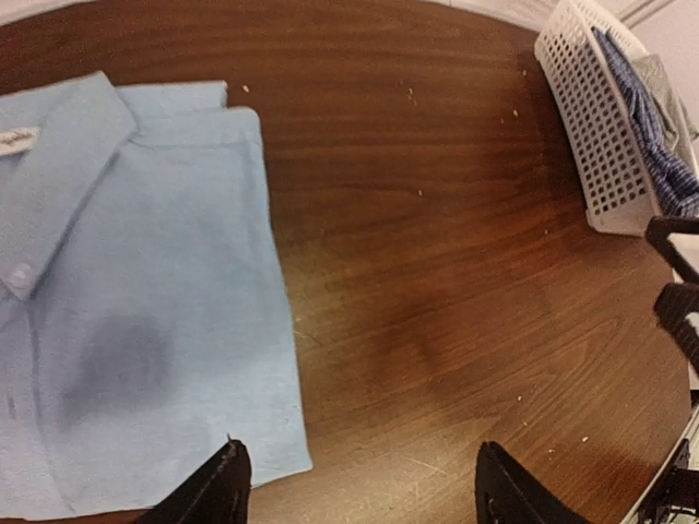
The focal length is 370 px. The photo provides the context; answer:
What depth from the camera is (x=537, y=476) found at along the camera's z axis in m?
0.278

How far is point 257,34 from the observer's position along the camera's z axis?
24.9cm

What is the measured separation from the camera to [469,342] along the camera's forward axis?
27.0 cm

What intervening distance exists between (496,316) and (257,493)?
222 millimetres

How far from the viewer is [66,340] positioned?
161mm

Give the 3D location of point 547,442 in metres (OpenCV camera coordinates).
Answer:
(0.177, 0.158, 0.288)

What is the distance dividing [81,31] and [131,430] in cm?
29.9

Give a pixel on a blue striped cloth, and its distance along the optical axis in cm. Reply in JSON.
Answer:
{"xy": [655, 142], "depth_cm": 23.8}

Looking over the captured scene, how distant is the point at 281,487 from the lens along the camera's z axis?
0.655 feet

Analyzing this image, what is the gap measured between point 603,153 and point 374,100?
253 millimetres

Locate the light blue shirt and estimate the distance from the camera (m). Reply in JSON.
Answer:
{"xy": [131, 306], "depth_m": 0.180}

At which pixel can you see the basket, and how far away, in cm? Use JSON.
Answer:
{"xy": [595, 120], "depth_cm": 32.2}

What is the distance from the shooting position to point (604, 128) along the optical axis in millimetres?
309

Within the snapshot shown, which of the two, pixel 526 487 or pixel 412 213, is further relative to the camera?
pixel 412 213

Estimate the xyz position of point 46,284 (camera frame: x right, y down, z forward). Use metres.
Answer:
(-0.181, 0.006, 0.160)

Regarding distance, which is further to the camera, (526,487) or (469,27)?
(469,27)

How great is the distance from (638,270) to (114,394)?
1.897ft

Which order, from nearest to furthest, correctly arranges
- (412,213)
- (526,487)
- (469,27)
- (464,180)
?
(526,487)
(412,213)
(464,180)
(469,27)

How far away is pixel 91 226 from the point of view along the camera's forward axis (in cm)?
17.6

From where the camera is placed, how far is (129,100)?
0.196 m
